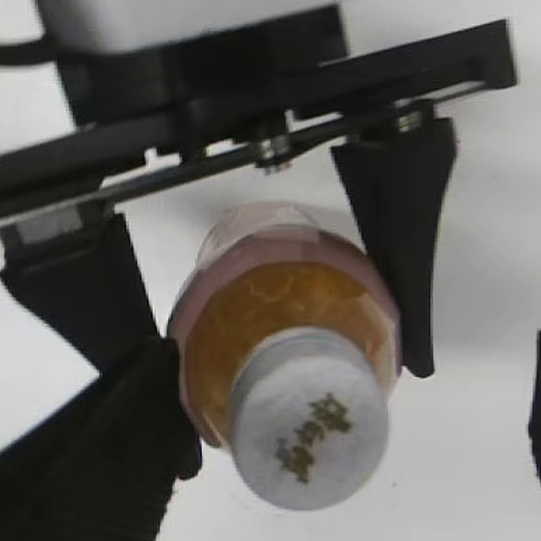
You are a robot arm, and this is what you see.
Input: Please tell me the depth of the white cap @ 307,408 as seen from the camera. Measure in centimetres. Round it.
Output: 12 cm
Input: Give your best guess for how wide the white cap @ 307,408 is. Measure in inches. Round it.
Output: 1 in
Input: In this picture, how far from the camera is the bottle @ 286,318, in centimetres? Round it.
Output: 16 cm
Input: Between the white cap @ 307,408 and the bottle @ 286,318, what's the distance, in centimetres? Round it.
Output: 4 cm
